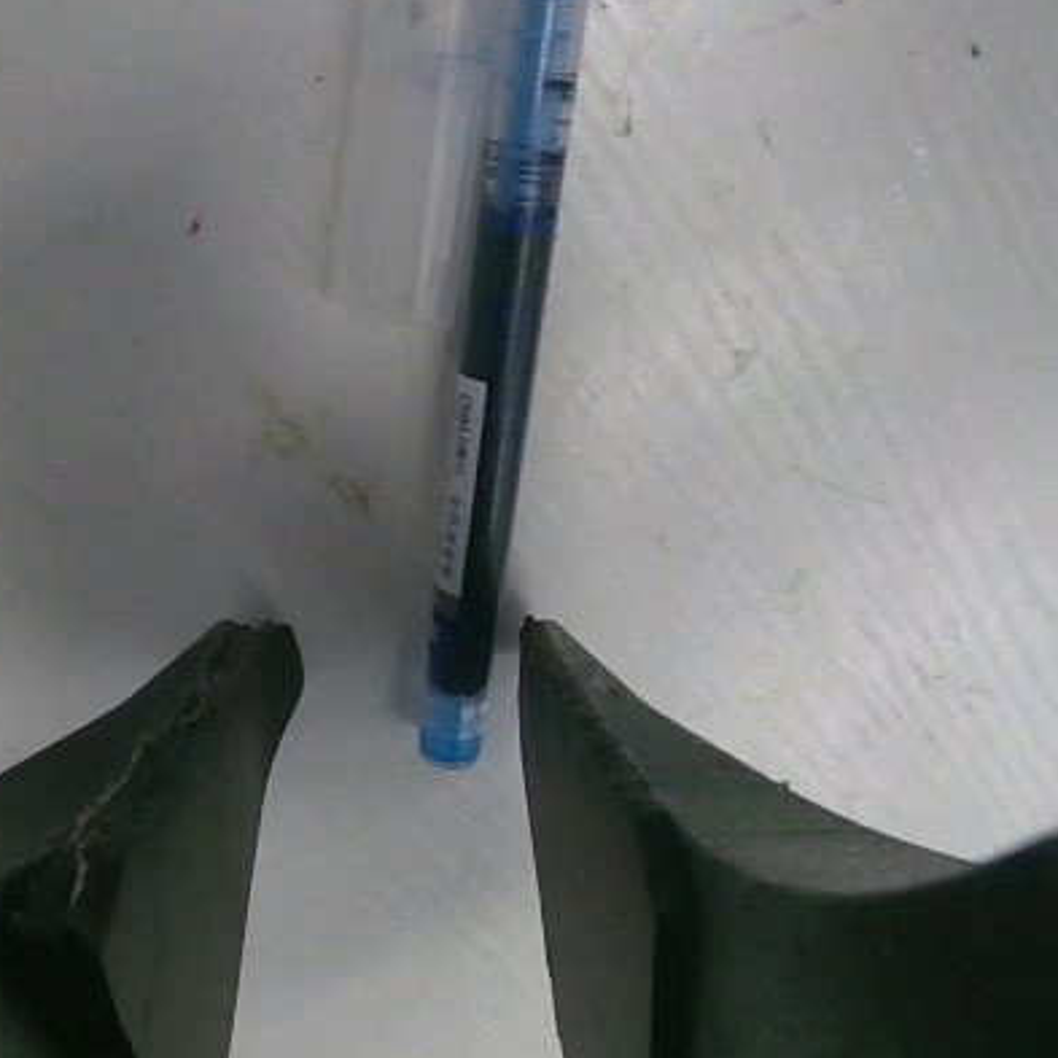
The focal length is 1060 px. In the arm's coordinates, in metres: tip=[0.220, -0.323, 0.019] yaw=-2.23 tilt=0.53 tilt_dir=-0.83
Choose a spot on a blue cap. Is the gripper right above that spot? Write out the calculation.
Blue cap: at (453, 730)
Where the gripper would land: (390, 632)
Offset right in the image ≈ 0.009 m
Offset up in the image ≈ -0.013 m
Image right, in the arm's axes = (cos(yaw), sin(yaw)) = (cos(-2.23), sin(-2.23)) = (-0.612, -0.790)
Image up, in the arm's axes = (-sin(yaw), cos(yaw)) = (0.790, -0.612)
Move = offset right * image right + offset up * image up = 0.009 * (-0.612, -0.790) + (-0.013) * (0.790, -0.612) = (-0.016, 0.001) m
Target = tip + move = (0.220, -0.323) + (-0.016, 0.001) = (0.204, -0.322) m
Distance to move = sqrt((-0.016)^2 + 0.001^2) = 0.016 m
Lined up (within 0.02 m)? 0.016 < 0.02, so yes
